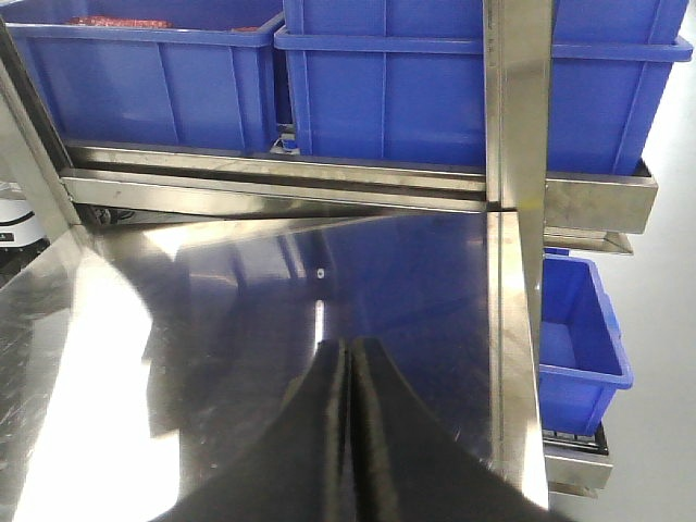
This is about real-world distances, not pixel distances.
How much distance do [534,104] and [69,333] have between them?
1.747ft

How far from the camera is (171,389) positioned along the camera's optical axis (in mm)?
469

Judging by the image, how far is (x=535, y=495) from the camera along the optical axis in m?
0.348

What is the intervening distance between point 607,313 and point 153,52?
0.931 meters

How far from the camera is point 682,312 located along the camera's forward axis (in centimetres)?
152.3

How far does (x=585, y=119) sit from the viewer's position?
0.652 metres

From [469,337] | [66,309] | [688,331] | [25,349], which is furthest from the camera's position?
[688,331]

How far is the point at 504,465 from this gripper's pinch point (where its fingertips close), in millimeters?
295

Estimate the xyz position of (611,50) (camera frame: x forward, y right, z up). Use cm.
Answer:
(58.9, 28.7, 21.0)

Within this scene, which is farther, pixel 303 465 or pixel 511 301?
pixel 511 301

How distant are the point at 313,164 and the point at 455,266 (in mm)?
251

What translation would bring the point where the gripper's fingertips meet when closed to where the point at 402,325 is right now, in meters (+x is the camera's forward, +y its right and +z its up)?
(0.375, 0.052, -0.046)

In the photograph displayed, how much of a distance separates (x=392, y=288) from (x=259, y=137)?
0.335 m

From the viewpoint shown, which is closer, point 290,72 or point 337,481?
point 337,481

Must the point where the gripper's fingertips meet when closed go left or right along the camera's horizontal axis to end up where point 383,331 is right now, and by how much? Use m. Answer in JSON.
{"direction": "right", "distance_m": 0.033}

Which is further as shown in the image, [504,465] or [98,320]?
[98,320]

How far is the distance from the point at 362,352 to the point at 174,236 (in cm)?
63.6

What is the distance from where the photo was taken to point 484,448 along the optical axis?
0.380 m

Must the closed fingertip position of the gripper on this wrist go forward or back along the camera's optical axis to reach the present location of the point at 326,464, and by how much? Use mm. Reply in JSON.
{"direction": "back", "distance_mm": 50}

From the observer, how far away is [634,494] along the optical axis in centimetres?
111.2

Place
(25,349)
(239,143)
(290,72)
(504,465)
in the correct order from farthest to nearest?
(239,143) → (290,72) → (25,349) → (504,465)

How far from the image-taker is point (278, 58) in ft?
2.419

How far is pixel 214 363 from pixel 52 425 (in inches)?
5.39

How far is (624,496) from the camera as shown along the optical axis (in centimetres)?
110.8

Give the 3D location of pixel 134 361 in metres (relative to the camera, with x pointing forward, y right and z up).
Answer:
(0.506, -0.199, -0.111)

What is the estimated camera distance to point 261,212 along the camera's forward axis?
2.361ft

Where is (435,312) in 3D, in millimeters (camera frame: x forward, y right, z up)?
(505, 83, -65)
